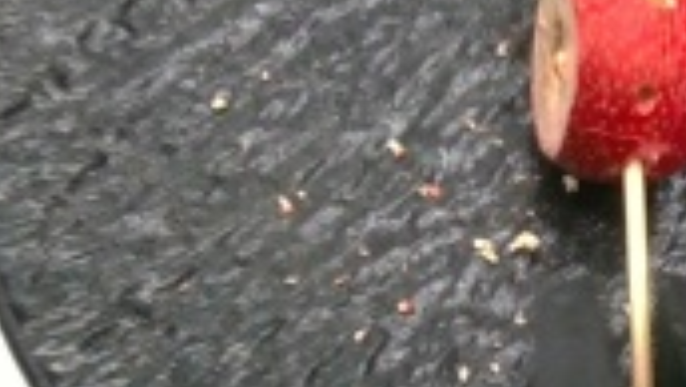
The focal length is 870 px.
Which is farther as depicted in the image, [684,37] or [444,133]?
[444,133]

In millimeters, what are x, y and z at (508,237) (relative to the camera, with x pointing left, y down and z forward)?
(-24, 6, 122)

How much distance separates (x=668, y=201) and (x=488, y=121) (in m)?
0.029

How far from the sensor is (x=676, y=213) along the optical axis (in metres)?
0.121

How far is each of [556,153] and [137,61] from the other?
0.063 m

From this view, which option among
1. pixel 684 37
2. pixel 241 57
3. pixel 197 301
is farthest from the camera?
pixel 241 57

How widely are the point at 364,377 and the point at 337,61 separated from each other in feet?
0.164

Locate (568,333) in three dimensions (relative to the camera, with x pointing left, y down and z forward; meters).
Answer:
(-0.024, 0.015, 0.088)

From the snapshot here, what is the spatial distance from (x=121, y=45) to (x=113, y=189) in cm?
2.3

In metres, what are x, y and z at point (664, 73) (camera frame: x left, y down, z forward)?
(-0.036, -0.014, 0.094)

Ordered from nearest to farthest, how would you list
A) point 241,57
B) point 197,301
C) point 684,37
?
point 684,37 < point 197,301 < point 241,57

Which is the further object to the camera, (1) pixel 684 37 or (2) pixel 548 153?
(2) pixel 548 153

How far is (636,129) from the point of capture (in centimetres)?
9.5

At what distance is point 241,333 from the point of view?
0.376 ft

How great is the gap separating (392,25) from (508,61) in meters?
0.019

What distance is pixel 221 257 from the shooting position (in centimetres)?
12.1

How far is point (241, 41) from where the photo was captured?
13.8 centimetres

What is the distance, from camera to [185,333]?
0.374ft

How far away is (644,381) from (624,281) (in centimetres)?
2.8

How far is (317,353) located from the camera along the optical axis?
0.113 metres

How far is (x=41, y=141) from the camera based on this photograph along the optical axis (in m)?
0.126

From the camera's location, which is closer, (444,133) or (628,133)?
(628,133)

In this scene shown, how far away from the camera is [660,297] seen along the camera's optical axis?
9.2 centimetres
